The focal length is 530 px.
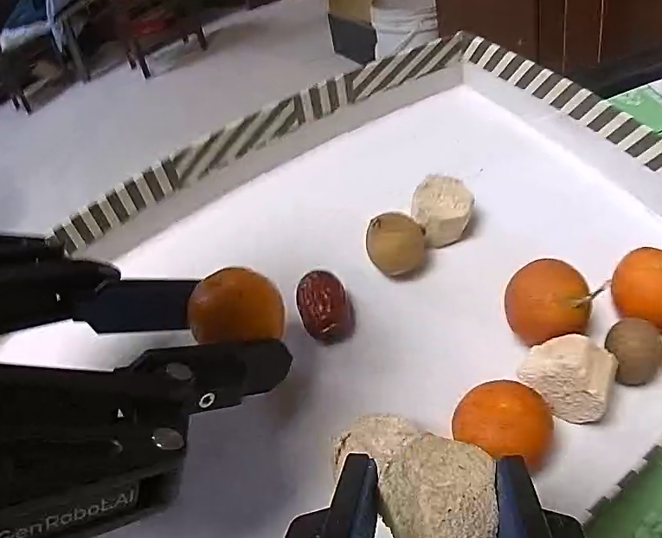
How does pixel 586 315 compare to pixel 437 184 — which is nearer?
pixel 586 315

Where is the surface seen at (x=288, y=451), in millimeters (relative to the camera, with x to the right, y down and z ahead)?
(-16, 61, 174)

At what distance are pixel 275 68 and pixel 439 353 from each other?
2416 millimetres

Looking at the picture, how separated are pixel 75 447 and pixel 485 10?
5.123ft

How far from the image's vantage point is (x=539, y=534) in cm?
7.7

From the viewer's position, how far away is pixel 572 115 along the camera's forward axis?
23.8cm

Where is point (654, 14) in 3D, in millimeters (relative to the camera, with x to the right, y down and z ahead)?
(762, -673, 1044)

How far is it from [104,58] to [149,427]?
12.872 feet

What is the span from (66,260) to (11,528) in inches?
4.20

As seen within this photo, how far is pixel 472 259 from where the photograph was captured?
0.704 ft

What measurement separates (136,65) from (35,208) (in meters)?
1.413

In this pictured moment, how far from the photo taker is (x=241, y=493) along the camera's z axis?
16.7 centimetres

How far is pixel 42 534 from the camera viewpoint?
8.1 centimetres

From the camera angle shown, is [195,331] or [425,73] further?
[425,73]

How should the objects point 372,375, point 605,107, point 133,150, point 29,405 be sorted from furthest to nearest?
point 133,150 > point 605,107 > point 372,375 > point 29,405

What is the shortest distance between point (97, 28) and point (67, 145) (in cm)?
136.6

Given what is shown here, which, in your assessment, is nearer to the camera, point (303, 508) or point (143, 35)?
point (303, 508)

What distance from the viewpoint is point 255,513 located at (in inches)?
6.33

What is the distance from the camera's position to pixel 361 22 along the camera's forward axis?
2.058m

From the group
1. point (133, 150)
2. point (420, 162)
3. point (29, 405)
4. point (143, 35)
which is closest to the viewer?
point (29, 405)

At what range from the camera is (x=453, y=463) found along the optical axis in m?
0.108

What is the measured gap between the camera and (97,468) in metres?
0.093

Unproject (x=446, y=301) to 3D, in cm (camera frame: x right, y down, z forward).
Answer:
(4.5, 1.2, 20.3)
